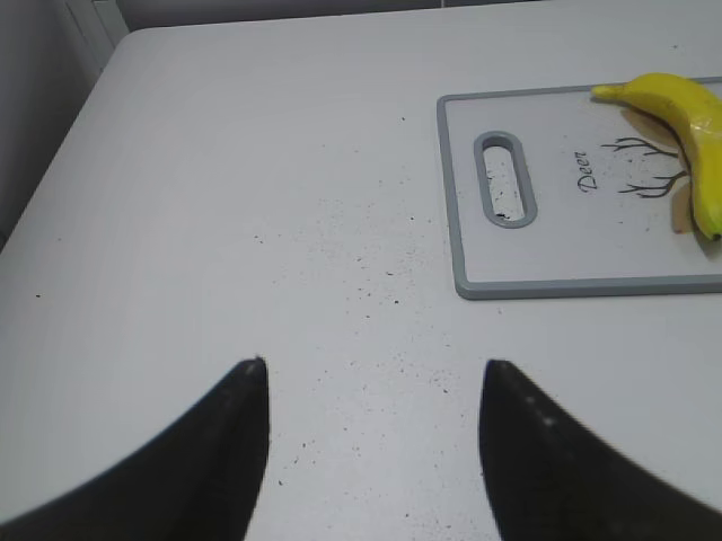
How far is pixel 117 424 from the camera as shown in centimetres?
35.3

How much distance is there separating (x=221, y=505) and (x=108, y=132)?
531mm

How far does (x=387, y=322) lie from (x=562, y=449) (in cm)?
30.1

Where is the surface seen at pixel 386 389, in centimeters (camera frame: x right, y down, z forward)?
(1.4, 8.6, 35.3)

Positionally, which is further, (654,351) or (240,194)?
(240,194)

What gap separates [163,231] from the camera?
0.454m

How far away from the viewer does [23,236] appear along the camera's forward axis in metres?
0.464

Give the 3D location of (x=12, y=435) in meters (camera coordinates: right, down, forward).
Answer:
(-0.223, 0.115, 0.354)

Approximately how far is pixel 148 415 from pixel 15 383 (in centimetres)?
10.2

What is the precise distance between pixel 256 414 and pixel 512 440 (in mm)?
47

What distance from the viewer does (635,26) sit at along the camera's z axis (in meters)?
0.575

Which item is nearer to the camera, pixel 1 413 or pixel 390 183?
pixel 1 413

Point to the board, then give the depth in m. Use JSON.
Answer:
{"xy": [564, 254], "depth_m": 0.398}

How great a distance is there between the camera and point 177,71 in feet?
1.956

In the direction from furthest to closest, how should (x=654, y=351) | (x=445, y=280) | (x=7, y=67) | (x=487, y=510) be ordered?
(x=7, y=67)
(x=445, y=280)
(x=654, y=351)
(x=487, y=510)

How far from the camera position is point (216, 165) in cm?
49.8

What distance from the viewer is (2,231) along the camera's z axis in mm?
494

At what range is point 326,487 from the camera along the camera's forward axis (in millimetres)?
319
